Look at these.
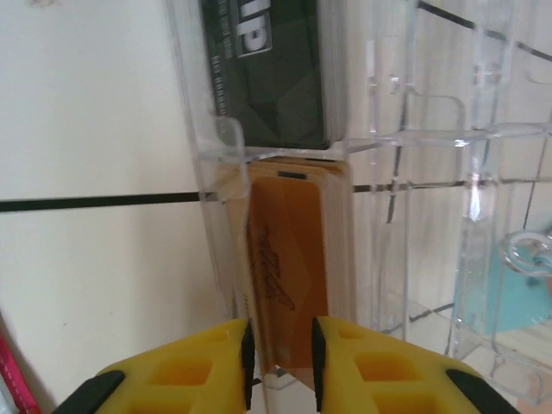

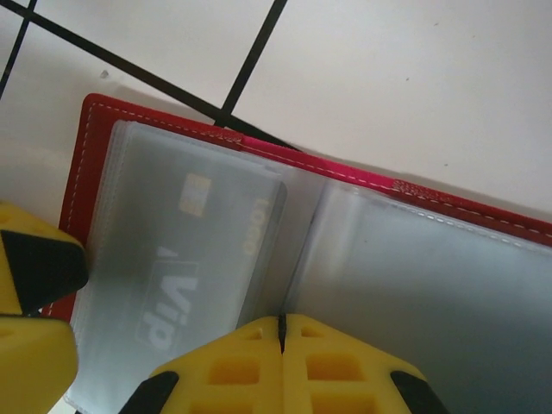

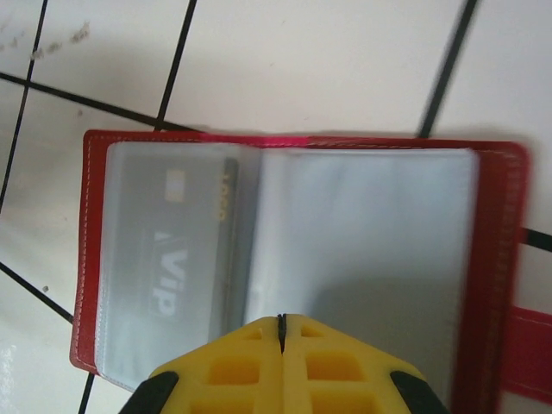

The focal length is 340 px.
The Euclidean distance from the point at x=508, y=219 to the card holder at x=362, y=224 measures 4 centimetres.
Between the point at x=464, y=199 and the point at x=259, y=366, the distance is 6 centimetres.
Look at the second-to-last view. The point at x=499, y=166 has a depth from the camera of 8 centimetres.
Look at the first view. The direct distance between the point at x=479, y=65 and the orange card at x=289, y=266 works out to 20 centimetres.
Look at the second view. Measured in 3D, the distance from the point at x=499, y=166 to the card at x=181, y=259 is 9 centimetres.
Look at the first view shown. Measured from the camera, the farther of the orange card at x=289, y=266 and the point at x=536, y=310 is the point at x=536, y=310.
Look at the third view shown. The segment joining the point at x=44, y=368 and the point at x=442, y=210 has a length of 19 centimetres.
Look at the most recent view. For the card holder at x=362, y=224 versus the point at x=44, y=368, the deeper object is the point at x=44, y=368.
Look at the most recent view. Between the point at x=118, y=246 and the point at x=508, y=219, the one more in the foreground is the point at x=508, y=219.
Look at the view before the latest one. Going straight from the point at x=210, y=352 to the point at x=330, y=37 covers 9 centimetres.
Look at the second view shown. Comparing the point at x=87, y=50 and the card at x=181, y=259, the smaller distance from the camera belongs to the card at x=181, y=259.
